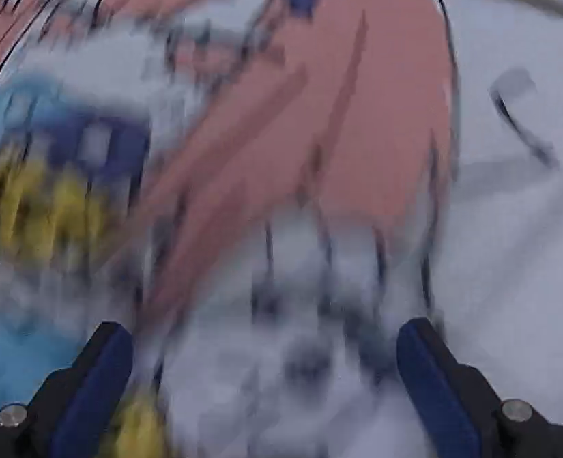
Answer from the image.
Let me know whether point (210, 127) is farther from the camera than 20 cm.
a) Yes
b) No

b)

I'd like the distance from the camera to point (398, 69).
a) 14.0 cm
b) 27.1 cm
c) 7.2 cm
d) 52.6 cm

a)

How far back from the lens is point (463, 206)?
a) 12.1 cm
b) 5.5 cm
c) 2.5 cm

a)

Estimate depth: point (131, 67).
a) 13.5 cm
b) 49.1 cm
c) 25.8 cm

a)

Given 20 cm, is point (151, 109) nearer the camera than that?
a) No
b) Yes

b)

